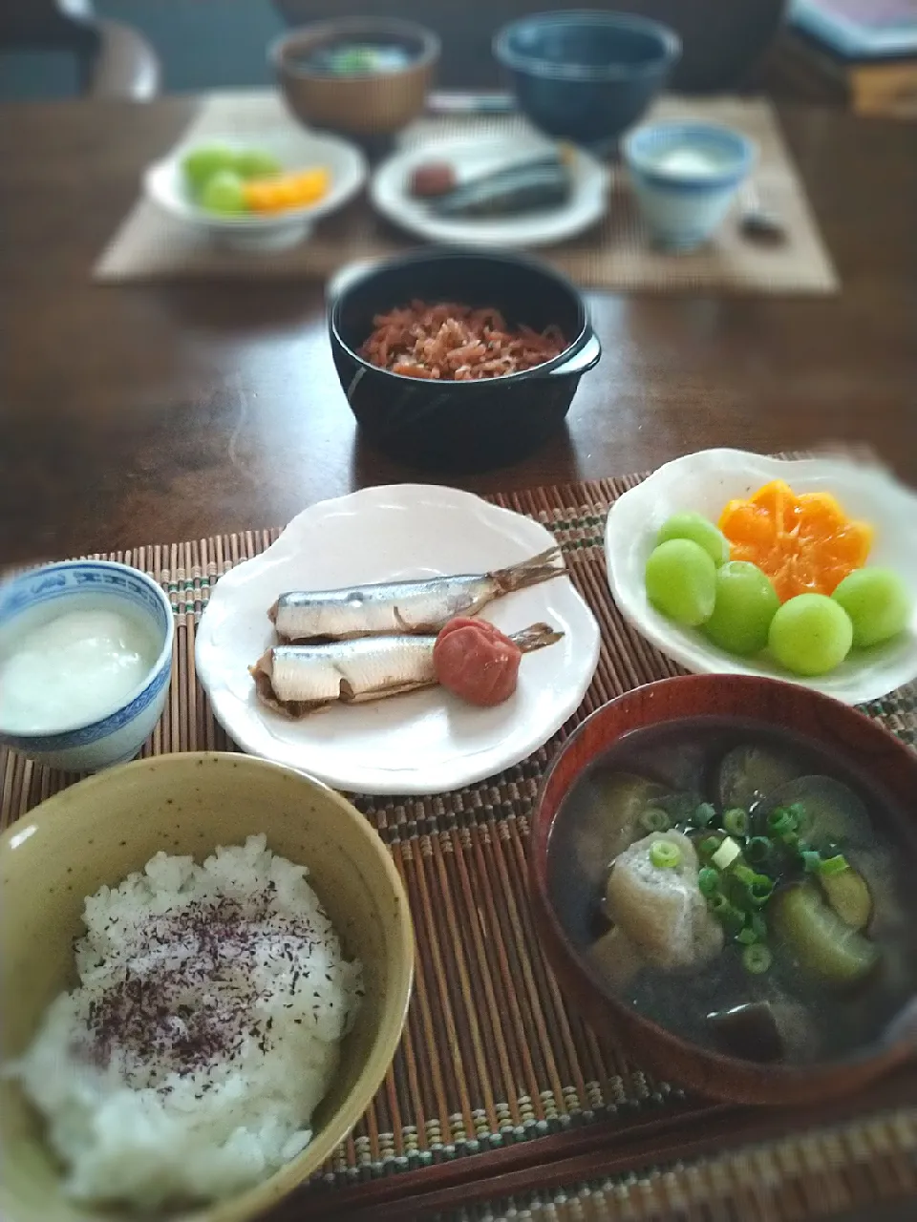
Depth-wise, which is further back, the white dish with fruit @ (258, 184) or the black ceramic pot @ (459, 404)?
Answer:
the white dish with fruit
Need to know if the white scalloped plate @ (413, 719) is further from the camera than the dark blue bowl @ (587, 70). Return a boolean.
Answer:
false
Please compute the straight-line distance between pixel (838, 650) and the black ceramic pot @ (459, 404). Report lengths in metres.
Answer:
around 0.218 metres
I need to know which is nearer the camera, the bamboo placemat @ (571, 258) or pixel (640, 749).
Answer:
pixel (640, 749)
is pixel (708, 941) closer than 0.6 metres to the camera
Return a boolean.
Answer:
true
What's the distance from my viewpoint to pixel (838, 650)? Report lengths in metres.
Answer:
around 0.470 metres
